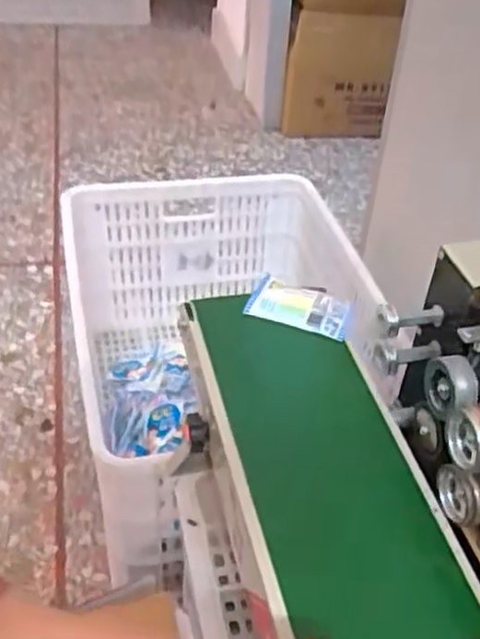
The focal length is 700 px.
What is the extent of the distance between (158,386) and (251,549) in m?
0.673

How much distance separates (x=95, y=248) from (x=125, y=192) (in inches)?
5.35

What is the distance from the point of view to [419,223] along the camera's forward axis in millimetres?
1745

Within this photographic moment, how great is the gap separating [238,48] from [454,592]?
194.7cm

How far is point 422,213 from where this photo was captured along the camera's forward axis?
174.2 cm

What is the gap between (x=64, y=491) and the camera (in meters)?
1.074

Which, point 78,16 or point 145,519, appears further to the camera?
point 78,16

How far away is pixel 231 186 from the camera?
3.964ft

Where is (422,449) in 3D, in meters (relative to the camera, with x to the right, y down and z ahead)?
(0.153, 0.109, 0.572)

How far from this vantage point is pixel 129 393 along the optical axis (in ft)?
3.841

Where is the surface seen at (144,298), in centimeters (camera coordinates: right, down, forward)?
(-17.6, -3.7, 131.4)

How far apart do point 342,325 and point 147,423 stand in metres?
0.424

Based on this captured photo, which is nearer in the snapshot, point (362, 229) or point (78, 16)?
point (362, 229)

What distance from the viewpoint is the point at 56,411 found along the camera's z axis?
1180mm

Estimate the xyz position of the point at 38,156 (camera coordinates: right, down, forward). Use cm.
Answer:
(-48.7, -39.3, 176.0)

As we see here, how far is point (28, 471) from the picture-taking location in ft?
3.650

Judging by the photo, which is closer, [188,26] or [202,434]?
[202,434]

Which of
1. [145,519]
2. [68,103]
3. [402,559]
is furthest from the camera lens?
[68,103]

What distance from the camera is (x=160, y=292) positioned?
4.313ft

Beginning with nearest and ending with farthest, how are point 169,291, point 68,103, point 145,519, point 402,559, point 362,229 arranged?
point 402,559 → point 145,519 → point 169,291 → point 362,229 → point 68,103

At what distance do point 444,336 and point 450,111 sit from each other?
1.160 metres

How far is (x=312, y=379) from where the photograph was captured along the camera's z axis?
66.9cm

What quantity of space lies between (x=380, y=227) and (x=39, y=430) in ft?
3.498
